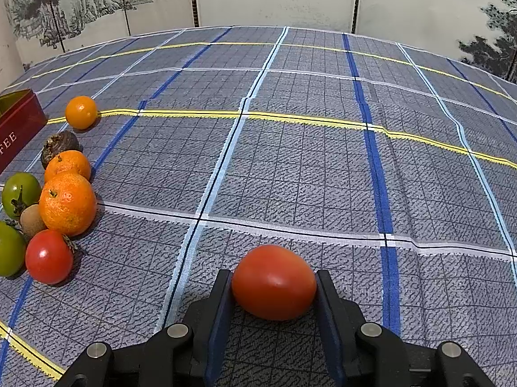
When pixel columns are numbered from the left, which object has the smaller column index, the red-orange tomato at <272, 280> or the orange fruit at <68, 204>? the orange fruit
If the photo is rotated 180 degrees, on which side of the red-orange tomato at <272, 280> does the red tomato at <49, 256> appear, right or left? right
Which side of the orange fruit at <68, 204> do I nudge, left or right, so it ends up farther from the middle of the image? right
